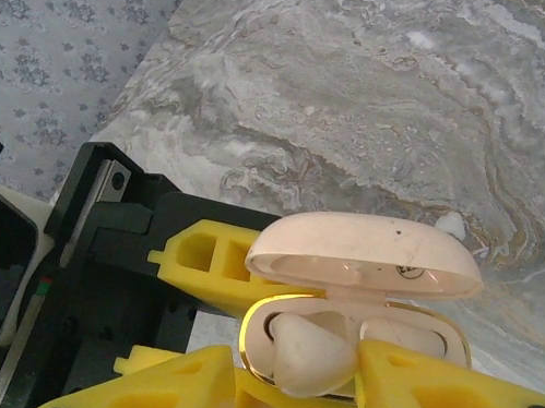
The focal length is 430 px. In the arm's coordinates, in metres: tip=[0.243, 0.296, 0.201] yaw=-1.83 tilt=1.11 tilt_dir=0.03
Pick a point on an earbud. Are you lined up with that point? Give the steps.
Earbud: pixel (295, 349)
Going straight down, the gripper lands at: (295, 363)
Error right in the picture ≈ 0.003 m
Error up in the picture ≈ 0.002 m
Picture right, in the arm's axes = (cos(yaw), sin(yaw)) = (cos(-1.83), sin(-1.83)) = (-0.256, -0.967)
Picture up, in the arm's axes = (-sin(yaw), cos(yaw)) = (0.967, -0.256)
Move = error right × picture right + error up × picture up = 0.003 × (-0.256, -0.967) + 0.002 × (0.967, -0.256) = (0.001, -0.003) m
New position = tip + move = (0.243, 0.296) + (0.001, -0.003) = (0.244, 0.293) m
Distance to move = √(0.001² + (-0.003)²) = 0.003 m
Lined up (within 0.02 m)? 0.003 < 0.02, so yes
